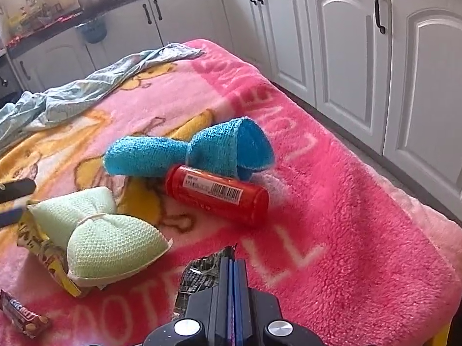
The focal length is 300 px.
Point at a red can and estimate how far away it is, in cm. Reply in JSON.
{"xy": [217, 195], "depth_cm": 24.0}
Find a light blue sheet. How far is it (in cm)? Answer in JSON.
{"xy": [62, 101], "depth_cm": 54.0}
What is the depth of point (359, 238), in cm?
20.7
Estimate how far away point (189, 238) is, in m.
0.250
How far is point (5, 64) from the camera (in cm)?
118.8
